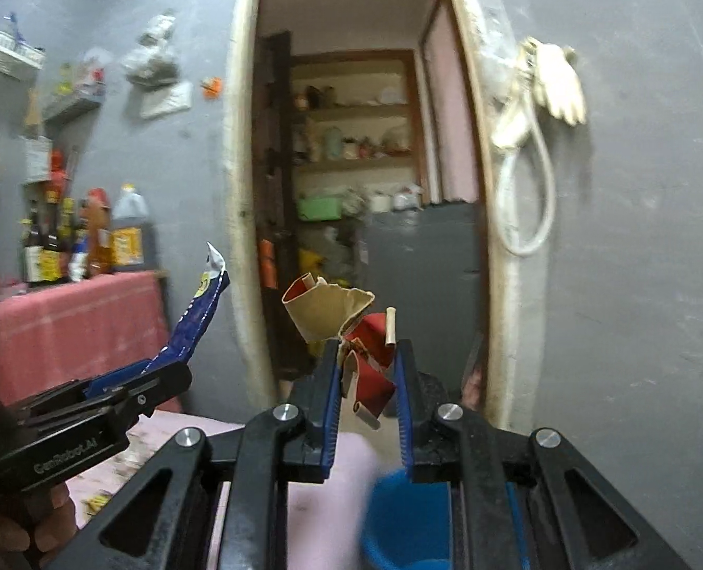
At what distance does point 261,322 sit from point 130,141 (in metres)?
0.692

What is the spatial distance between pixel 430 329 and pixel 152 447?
1.040m

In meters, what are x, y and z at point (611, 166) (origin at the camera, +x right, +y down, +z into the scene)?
(0.525, -0.235, 0.457)

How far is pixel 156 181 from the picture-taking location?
754 mm

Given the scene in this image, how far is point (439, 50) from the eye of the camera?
141.8 cm

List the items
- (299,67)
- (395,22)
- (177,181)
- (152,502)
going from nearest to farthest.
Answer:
(152,502), (177,181), (395,22), (299,67)

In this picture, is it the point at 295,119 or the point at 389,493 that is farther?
the point at 295,119

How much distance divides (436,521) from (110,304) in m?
0.765

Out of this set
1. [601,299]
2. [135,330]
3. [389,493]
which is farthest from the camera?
[135,330]

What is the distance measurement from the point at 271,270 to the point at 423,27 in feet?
5.947

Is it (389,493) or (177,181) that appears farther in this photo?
(177,181)

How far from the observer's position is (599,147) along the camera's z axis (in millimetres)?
476

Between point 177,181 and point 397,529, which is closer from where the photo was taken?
point 397,529

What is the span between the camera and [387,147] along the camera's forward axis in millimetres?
1986

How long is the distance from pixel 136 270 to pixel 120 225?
5.49 inches

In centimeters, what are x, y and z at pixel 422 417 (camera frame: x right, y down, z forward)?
(1.9, 3.6, 7.9)

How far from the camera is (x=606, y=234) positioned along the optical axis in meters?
0.510

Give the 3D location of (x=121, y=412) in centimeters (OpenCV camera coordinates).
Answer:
(-9.3, 5.2, 9.7)

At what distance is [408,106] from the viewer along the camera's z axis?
1.884 meters

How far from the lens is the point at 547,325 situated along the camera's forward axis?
789 millimetres

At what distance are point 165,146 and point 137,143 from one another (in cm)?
11.6

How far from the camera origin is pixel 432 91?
170.6 cm

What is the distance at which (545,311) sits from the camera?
0.798m
